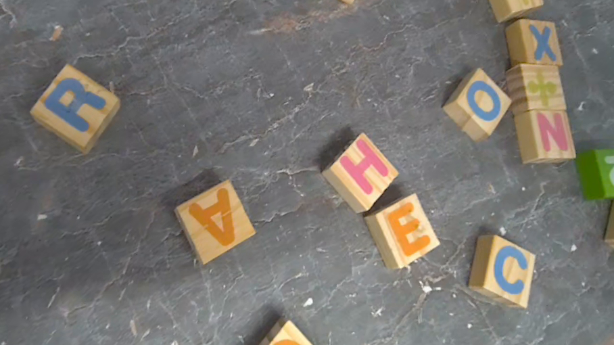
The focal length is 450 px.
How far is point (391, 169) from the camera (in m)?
0.253
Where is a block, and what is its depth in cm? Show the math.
Pixel: (77, 107)
Edge pixels: (47, 88), (105, 128)
Span in pixels = sqrt((105 - 47)^2 + (128 - 88)^2) = 70 px
Real span: about 3.3 cm
Distance from the camera = focal length * real span / span in pixels = 450 * 3.3 / 70 = 21.2 cm
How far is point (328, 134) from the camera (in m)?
0.264
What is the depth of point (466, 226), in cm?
27.3
